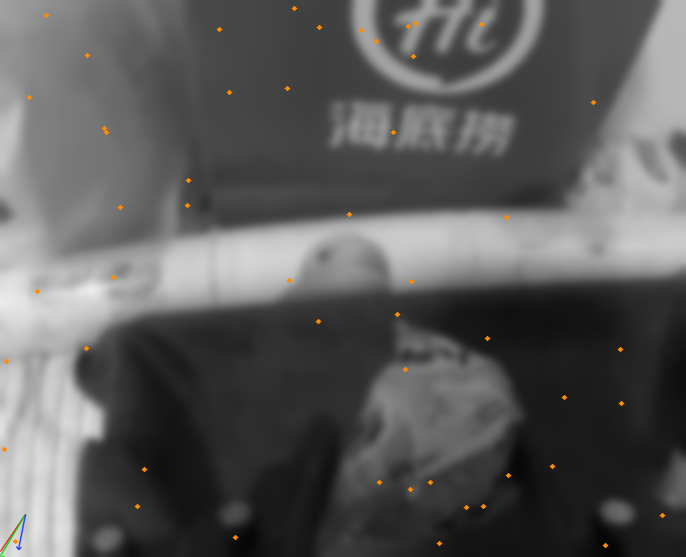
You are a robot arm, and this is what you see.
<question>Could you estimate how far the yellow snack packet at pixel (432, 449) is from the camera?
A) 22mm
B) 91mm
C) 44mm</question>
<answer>B</answer>
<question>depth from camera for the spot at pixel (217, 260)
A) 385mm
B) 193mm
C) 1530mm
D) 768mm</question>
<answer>B</answer>
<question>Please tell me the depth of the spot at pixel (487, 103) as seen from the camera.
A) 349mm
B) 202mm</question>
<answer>B</answer>
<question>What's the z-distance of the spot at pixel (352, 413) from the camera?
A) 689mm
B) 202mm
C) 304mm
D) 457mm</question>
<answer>B</answer>
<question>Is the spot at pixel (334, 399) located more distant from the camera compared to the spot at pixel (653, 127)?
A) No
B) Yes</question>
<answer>A</answer>
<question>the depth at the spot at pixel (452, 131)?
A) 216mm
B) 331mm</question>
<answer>A</answer>
